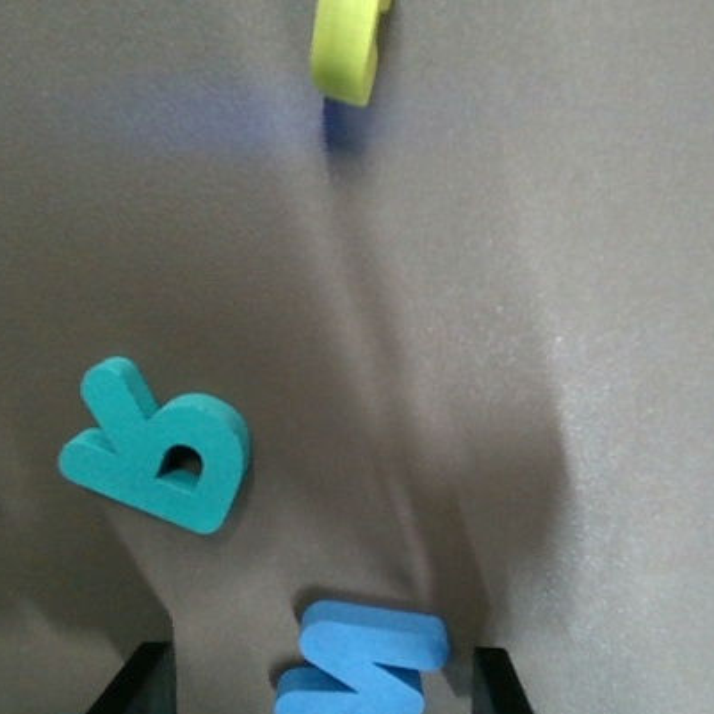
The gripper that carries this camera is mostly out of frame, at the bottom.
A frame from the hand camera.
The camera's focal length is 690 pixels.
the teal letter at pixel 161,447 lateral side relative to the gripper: left
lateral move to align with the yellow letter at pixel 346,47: 8 mm right
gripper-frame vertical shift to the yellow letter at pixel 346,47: 122 mm up
